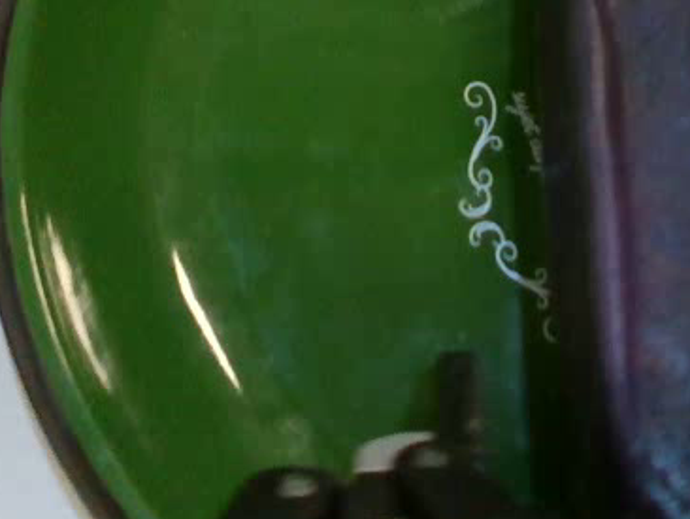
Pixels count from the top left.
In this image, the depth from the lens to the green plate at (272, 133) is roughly 21.1 cm.
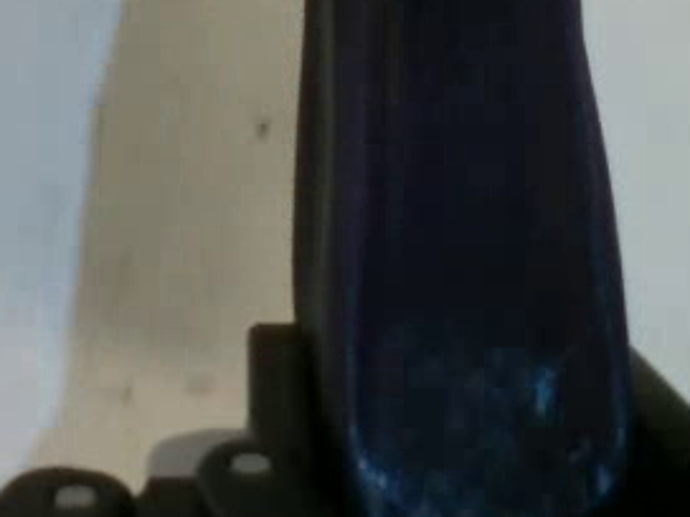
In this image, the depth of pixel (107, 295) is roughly 24.3 cm.
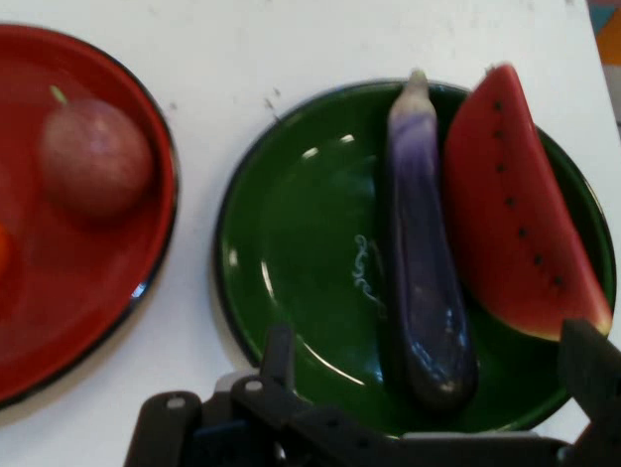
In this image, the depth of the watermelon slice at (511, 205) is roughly 30.2 cm.
